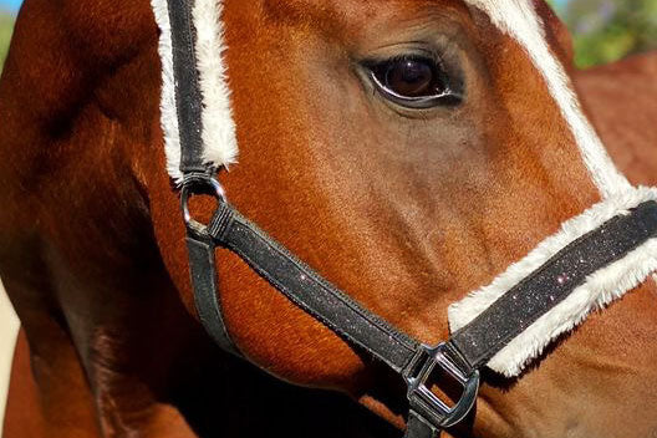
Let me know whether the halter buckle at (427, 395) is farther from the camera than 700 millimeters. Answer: yep
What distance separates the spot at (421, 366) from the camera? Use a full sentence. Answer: As far as I can tell, the spot at (421, 366) is 1022 millimeters from the camera.
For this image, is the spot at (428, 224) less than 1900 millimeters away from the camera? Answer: yep
